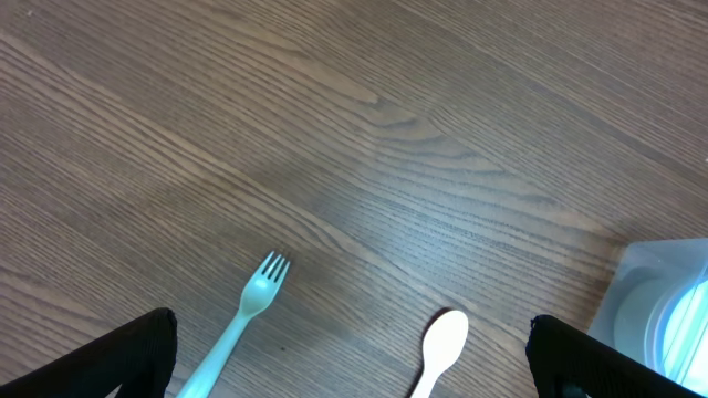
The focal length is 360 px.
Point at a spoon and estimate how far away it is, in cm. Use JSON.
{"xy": [446, 335], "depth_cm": 30.5}
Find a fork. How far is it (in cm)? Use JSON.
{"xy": [263, 283], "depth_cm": 29.7}
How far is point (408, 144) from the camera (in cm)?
32.3
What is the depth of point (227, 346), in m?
0.293
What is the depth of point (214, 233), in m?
0.306
